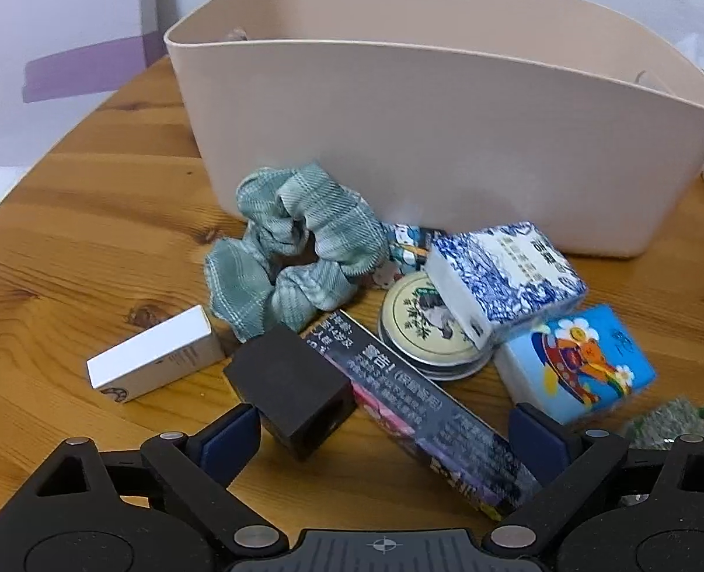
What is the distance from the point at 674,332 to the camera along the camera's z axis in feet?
0.657

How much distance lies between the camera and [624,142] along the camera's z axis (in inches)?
6.22

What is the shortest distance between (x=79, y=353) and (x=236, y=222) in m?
0.122

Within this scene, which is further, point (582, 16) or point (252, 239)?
point (582, 16)

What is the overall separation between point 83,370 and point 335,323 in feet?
0.456

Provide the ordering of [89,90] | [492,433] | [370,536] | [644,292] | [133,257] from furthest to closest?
[89,90]
[133,257]
[644,292]
[492,433]
[370,536]

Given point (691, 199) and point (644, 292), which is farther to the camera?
point (691, 199)

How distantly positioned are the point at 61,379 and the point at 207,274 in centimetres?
10.4

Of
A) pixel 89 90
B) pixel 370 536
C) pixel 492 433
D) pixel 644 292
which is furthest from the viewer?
pixel 89 90

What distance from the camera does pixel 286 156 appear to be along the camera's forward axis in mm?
194

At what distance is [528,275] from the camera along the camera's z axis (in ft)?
0.572

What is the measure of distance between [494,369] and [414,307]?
0.048m

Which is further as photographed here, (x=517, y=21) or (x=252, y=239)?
(x=517, y=21)

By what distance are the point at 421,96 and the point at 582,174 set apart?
8.5cm

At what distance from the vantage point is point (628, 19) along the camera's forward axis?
240 mm

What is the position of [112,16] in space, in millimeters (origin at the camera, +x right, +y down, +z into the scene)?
(-400, -442, 532)

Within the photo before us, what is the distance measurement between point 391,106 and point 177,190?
183mm

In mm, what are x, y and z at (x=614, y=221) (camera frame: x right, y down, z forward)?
(139, -36, 201)

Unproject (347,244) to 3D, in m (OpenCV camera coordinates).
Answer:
(-0.002, -0.017, 0.184)

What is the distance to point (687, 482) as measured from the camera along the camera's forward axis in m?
0.069

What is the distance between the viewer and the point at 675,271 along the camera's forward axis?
231 millimetres

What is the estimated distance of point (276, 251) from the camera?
0.210 metres

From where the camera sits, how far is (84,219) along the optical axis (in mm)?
273
